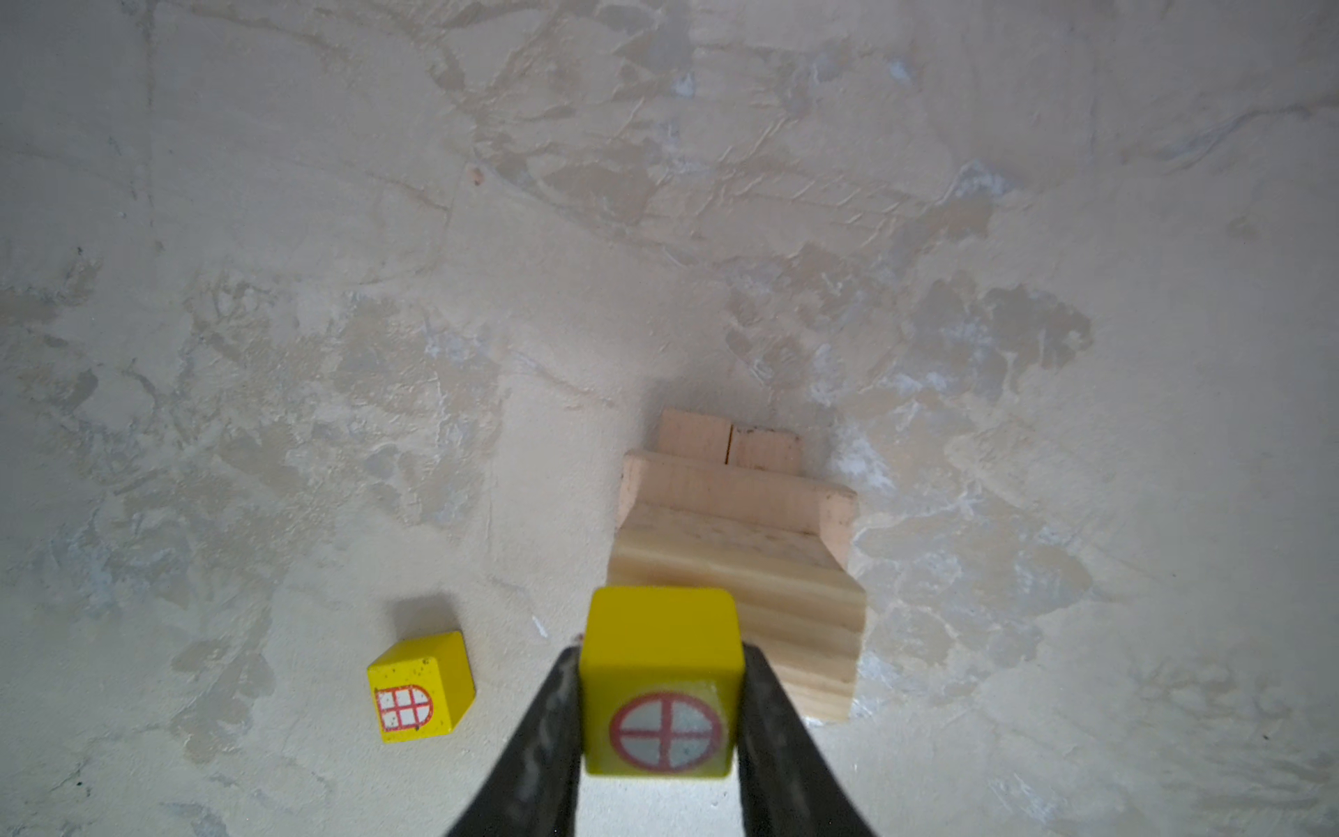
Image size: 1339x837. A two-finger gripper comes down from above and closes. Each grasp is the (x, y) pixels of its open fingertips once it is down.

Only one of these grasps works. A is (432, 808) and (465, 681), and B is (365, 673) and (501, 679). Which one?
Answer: B

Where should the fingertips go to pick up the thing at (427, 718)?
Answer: [[386, 579], [474, 774]]

